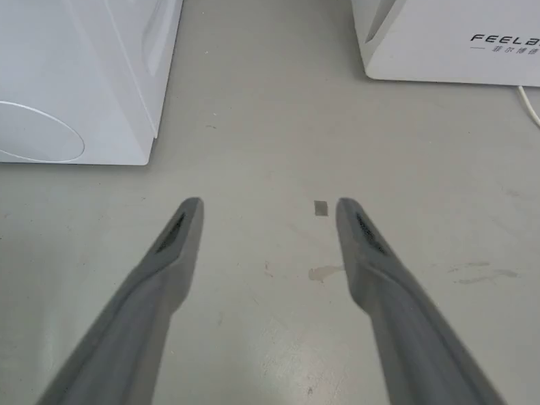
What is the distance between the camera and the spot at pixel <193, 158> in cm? Along the camera's viewing axis, the spot at pixel <193, 158> is 44.6 centimetres out.
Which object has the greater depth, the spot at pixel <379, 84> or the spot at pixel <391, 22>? Between the spot at pixel <379, 84> and the spot at pixel <391, 22>, the greater distance from the camera belongs to the spot at pixel <379, 84>.
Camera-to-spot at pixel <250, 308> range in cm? Along the camera's viewing axis, the spot at pixel <250, 308> is 36.6 centimetres out.
